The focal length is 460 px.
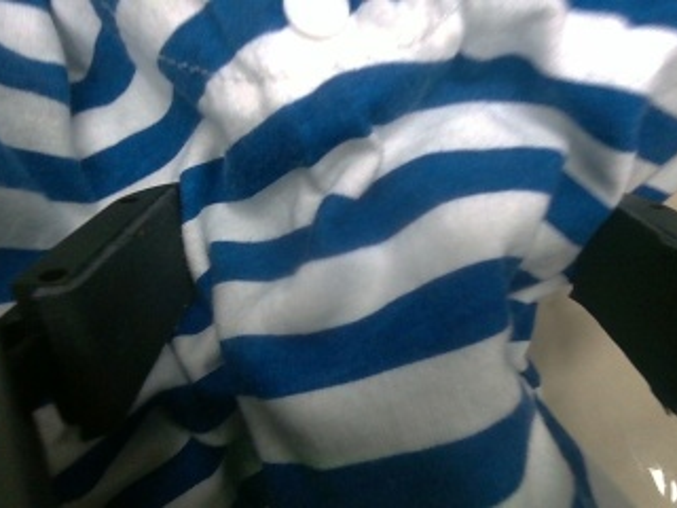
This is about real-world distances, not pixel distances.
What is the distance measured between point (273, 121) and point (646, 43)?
0.057 metres

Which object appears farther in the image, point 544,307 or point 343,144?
point 544,307

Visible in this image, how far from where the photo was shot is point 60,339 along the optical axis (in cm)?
6.2

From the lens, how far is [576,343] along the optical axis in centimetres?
10.4

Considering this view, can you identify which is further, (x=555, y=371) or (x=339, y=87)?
(x=555, y=371)

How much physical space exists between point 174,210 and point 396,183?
0.138 feet

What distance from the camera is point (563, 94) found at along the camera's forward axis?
6.7 centimetres

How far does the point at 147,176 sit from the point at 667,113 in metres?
0.092

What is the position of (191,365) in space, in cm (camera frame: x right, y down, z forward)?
(-2.6, 2.0, 8.2)

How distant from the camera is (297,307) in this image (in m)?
0.062

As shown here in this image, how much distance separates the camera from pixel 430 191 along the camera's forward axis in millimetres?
63

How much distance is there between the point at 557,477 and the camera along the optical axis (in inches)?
2.35

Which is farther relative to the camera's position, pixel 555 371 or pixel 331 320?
pixel 555 371

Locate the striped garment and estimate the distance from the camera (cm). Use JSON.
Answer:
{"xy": [371, 212], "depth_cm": 6.1}

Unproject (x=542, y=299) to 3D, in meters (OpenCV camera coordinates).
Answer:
(0.047, 0.011, 0.105)

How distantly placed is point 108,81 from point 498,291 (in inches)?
3.25

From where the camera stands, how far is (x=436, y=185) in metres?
0.064

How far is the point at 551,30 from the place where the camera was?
6.4cm
